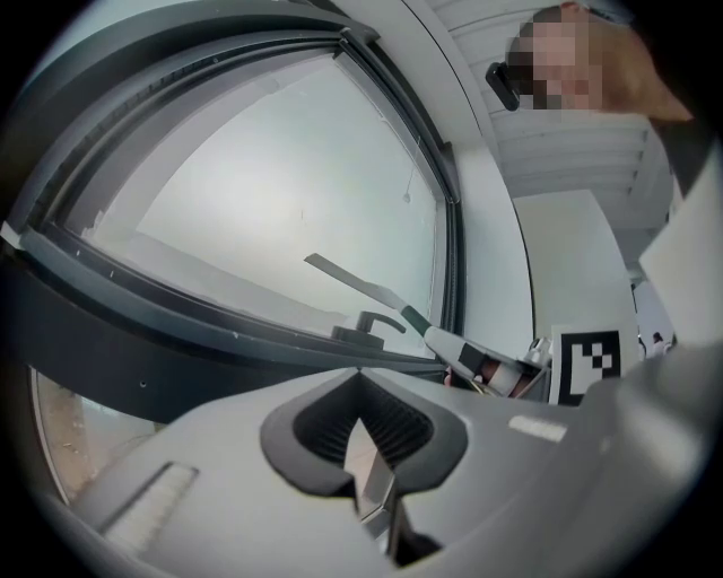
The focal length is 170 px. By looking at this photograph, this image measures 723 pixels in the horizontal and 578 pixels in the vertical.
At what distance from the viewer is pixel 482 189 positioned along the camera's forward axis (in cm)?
70.4

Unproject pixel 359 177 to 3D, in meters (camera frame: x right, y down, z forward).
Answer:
(-0.004, -0.250, 0.341)

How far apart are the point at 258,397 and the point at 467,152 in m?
1.459

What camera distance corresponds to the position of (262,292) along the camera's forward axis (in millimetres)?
191

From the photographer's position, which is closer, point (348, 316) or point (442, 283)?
point (348, 316)

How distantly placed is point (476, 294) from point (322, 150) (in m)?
0.667

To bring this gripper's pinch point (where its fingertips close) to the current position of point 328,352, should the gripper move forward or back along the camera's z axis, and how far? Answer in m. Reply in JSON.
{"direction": "forward", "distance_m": 0.072}

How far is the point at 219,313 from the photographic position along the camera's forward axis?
12.0 centimetres

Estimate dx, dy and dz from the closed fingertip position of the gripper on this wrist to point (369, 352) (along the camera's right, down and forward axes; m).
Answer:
(0.005, 0.042, 0.138)

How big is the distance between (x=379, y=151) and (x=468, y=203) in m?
0.601

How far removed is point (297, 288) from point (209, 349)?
0.141 meters

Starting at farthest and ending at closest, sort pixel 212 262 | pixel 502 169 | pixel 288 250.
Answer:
pixel 502 169, pixel 288 250, pixel 212 262

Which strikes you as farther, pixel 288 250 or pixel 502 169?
pixel 502 169

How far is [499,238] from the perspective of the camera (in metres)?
0.580

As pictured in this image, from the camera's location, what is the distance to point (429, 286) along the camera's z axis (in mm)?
611

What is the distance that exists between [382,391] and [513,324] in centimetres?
62.5

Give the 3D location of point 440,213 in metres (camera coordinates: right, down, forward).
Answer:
(0.367, -0.356, 0.721)

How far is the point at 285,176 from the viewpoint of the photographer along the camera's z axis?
21.2 cm

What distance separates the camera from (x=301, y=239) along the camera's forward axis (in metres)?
0.234

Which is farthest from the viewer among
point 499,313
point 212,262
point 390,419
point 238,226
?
point 499,313

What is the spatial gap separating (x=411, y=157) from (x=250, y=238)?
0.698 meters

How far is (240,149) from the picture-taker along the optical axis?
159mm

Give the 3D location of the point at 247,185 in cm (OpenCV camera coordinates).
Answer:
(-14.4, -13.2, 17.4)

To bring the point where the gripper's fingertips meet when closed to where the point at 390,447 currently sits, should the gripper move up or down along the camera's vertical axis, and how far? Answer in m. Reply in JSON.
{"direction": "down", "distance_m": 0.034}

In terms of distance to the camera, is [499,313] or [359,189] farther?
[499,313]

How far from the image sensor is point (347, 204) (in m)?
0.308

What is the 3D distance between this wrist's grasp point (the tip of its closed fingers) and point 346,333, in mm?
140
